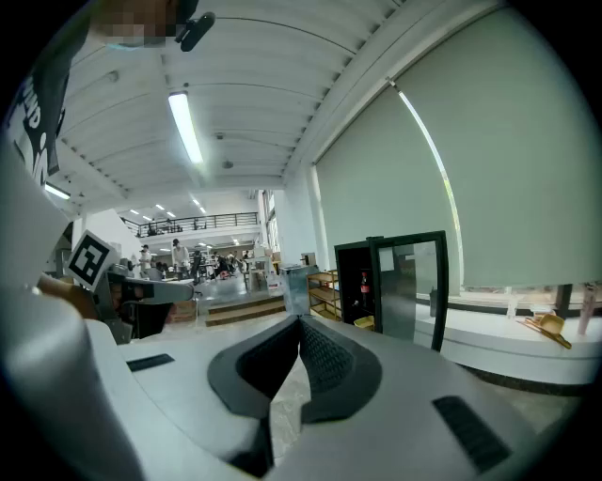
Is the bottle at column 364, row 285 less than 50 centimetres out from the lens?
nope
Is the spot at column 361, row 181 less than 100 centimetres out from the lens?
nope
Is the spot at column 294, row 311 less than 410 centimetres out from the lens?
yep
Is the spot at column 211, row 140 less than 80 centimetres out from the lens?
nope
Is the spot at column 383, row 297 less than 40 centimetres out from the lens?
nope
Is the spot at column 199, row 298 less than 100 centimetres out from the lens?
nope
